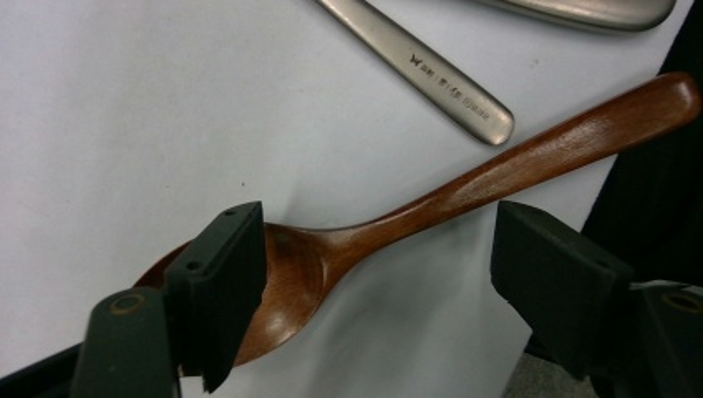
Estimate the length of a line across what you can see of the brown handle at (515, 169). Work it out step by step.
Physical size ≈ 1.3 cm
Opposite edges: (506, 151), (524, 188)
Size in pixels = √((524 − 506)² + (188 − 151)²) = 41 px
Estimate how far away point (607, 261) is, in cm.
6.4
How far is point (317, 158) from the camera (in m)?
0.116
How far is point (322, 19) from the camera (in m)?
0.112
